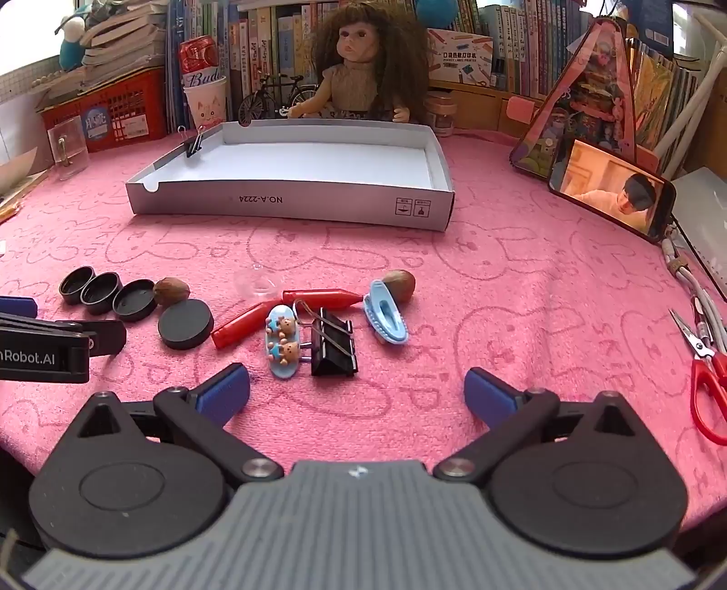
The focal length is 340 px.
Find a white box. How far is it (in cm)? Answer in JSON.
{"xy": [299, 169], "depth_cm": 36.0}
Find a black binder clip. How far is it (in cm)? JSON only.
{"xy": [331, 335], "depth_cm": 16.9}
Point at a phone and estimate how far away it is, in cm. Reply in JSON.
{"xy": [591, 177], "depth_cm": 32.3}
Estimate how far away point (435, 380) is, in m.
0.162
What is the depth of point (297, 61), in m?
0.518
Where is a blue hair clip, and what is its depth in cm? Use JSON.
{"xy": [380, 308], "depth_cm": 18.7}
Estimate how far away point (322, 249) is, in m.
0.244
